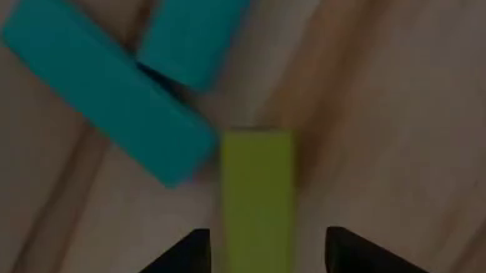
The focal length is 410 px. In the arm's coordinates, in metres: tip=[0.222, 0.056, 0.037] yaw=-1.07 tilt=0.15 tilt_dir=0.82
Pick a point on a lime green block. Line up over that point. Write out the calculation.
Lime green block: pixel (256, 228)
Spot straight below the gripper: (266, 217)
Error right in the image: about -0.003 m
Error up in the image: about -0.004 m
Image right, in the arm's axes = (cos(yaw), sin(yaw)) = (cos(-1.07), sin(-1.07)) = (0.480, -0.877)
Image up, in the arm's axes = (-sin(yaw), cos(yaw)) = (0.877, 0.480)
Move = error right * image right + error up * image up = -0.003 * (0.480, -0.877) + (-0.004) * (0.877, 0.480) = (-0.005, 0.001) m
Target = tip + move = (0.222, 0.056) + (-0.005, 0.001) = (0.217, 0.057) m
Distance to move = sqrt((-0.005)^2 + 0.001^2) = 0.005 m
Lined up before the move (within 0.02 m)? 0.005 < 0.02, so yes
